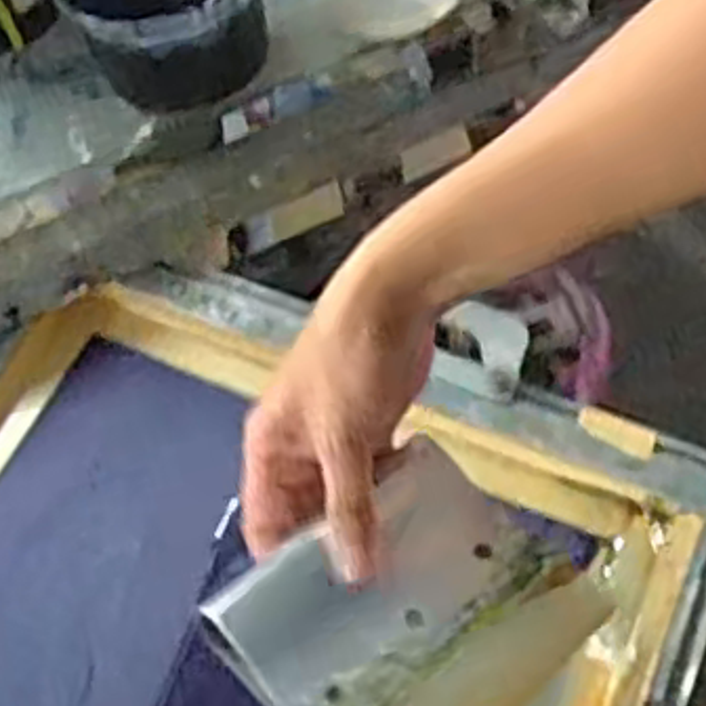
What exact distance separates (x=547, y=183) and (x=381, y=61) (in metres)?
0.32

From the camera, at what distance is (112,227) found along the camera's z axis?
2.588ft

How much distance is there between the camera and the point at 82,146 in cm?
75.9

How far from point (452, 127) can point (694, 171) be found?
0.38 metres

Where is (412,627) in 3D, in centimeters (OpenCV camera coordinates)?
(2.7, 11.9, 53.0)

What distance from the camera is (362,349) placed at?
1.690ft

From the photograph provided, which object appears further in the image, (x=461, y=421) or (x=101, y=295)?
(x=101, y=295)

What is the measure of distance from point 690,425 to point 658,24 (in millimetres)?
1498

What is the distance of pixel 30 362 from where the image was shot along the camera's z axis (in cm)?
80.9

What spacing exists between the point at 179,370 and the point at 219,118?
0.17 metres

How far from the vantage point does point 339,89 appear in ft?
2.58

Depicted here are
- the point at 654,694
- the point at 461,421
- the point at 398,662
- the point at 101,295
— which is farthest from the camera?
the point at 101,295

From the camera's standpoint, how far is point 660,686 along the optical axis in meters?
0.65

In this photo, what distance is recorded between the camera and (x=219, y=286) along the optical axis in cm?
80.4

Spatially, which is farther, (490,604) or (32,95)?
(32,95)

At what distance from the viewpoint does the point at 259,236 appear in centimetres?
83.9

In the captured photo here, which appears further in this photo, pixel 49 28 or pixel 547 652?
pixel 49 28

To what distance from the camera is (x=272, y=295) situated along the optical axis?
791mm

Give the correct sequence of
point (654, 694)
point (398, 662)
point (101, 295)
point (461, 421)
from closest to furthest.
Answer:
point (398, 662) → point (654, 694) → point (461, 421) → point (101, 295)

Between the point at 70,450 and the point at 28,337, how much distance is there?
0.283 feet

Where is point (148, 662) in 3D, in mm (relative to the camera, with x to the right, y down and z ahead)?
(-119, 180, 723)

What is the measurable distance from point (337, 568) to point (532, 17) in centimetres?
45.9

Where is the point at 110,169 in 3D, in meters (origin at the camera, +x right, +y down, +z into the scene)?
(-0.154, -0.118, 0.764)
